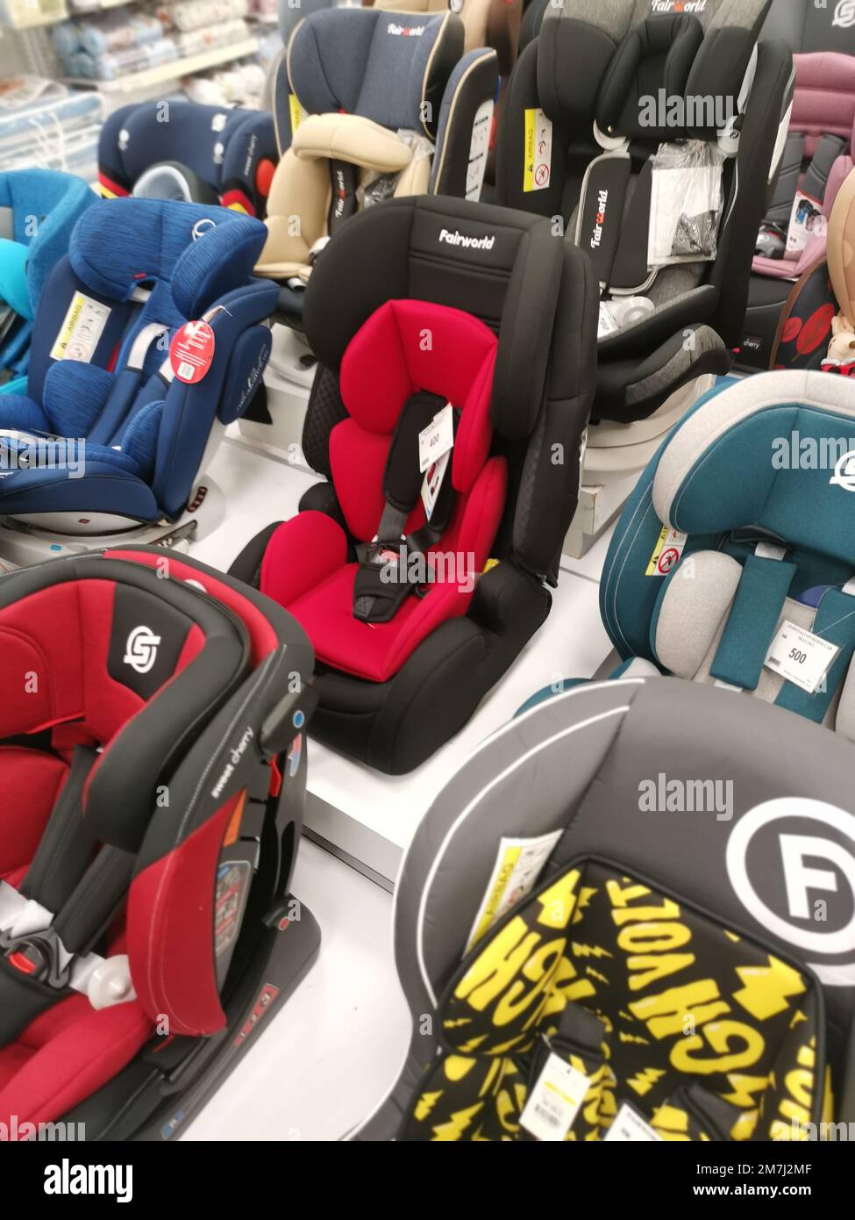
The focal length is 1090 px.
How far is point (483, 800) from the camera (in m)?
0.807
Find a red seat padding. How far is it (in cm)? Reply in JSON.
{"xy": [356, 479], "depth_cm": 129.4}
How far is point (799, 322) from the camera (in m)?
1.543
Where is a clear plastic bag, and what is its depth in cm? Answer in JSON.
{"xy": [686, 203], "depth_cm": 148.5}
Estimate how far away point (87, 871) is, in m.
0.958
